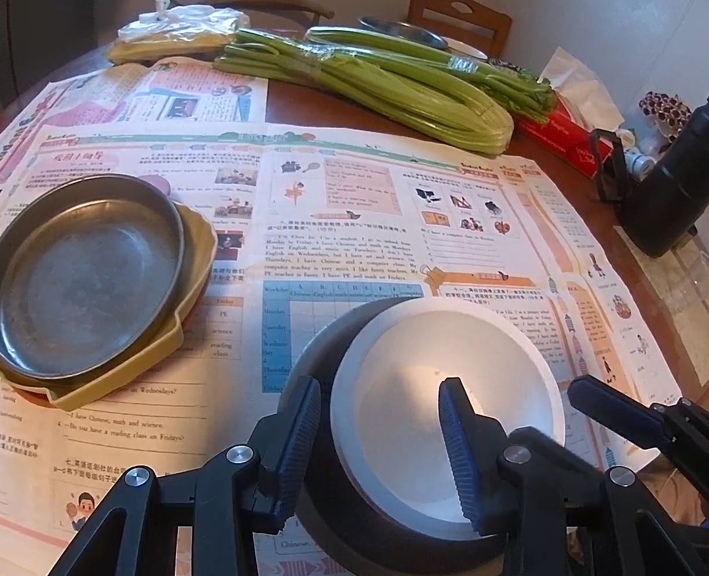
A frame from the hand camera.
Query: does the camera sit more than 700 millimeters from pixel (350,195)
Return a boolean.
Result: false
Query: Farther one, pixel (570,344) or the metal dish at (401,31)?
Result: the metal dish at (401,31)
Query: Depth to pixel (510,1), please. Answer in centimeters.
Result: 95 centimeters
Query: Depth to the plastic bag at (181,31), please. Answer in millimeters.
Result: 373 millimeters
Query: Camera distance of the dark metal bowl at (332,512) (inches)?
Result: 4 inches
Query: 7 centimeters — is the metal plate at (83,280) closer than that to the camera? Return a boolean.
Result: false
